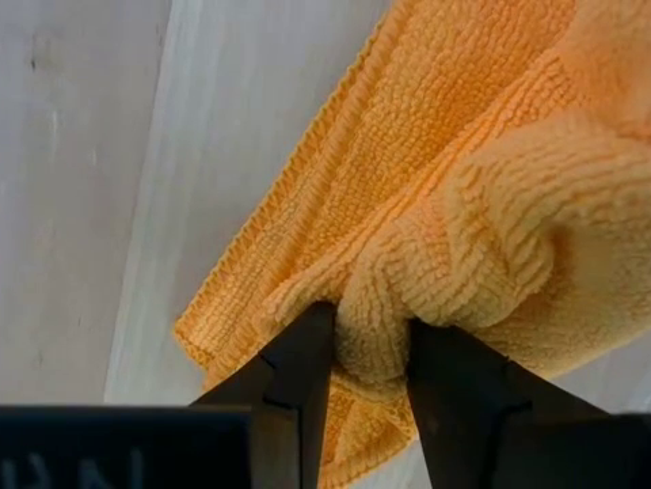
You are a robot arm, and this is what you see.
Query: quick q: pixel (128, 425) under 2 cm from the cam? Write 1 for yes and 0 for no.
Result: 0
Query: Depth check: which is nearer the camera, pixel (399, 116) or pixel (581, 299)?
Result: Pixel (581, 299)
Query: For this image, is pixel (375, 443) less than 20 cm away from the camera? Write 1 for yes and 0 for no.
Result: 1
Query: Find the distance between pixel (37, 318) and the camera. Answer in centimeters.
Result: About 13.0 cm
Query: Which is farther away in this picture, pixel (109, 367) or pixel (579, 118)?
Result: Pixel (109, 367)
